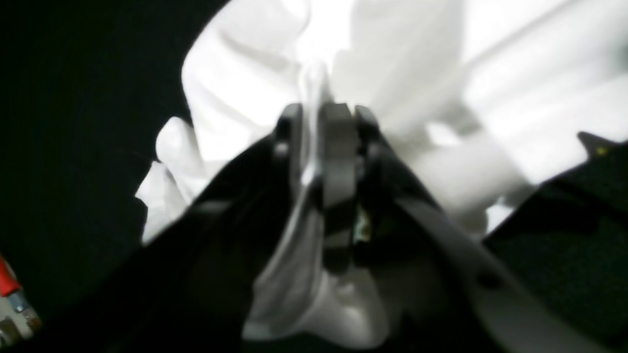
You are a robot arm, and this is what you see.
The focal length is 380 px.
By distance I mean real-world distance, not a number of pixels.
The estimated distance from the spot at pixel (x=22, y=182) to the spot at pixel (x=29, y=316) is 15 cm.
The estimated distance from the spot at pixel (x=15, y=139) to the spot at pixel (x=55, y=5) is 13 cm.
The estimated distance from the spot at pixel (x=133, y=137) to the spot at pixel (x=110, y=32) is 7 cm.
